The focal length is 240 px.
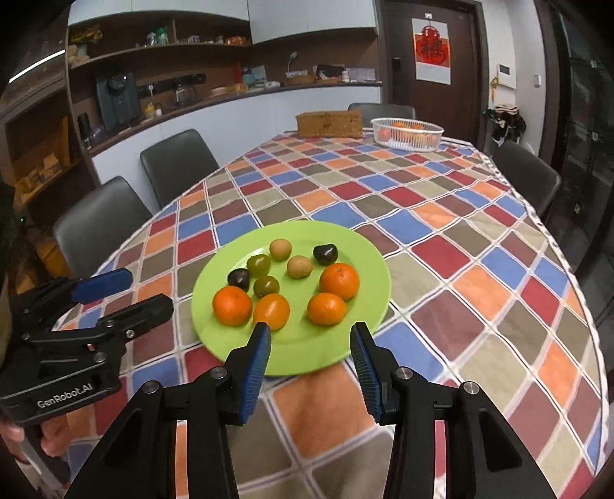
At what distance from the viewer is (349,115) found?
746 mm

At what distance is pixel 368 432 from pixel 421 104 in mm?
2410

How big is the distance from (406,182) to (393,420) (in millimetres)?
488

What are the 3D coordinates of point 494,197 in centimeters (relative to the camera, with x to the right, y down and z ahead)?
(41.5, -15.3, 40.1)

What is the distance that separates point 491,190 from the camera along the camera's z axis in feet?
1.40

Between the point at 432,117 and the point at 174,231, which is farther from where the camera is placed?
the point at 432,117

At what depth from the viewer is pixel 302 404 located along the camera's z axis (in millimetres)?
171

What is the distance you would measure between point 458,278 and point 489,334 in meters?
0.08

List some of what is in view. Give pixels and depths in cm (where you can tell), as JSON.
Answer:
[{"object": "brown wicker box", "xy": [330, 124], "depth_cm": 78.5}, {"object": "white basket", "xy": [407, 132]}, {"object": "green plate", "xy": [368, 269], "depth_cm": 25.6}]

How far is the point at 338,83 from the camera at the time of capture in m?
1.44

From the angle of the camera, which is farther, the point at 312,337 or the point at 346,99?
the point at 346,99

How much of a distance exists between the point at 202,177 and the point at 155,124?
0.38 meters

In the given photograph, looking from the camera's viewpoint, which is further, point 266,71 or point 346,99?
point 266,71

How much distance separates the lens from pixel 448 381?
165 millimetres

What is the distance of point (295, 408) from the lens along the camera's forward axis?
168 millimetres

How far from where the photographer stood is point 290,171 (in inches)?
22.08

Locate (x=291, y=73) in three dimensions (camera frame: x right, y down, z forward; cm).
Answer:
(-17.5, -171.1, 160.7)

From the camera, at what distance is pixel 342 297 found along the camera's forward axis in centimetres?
22.7
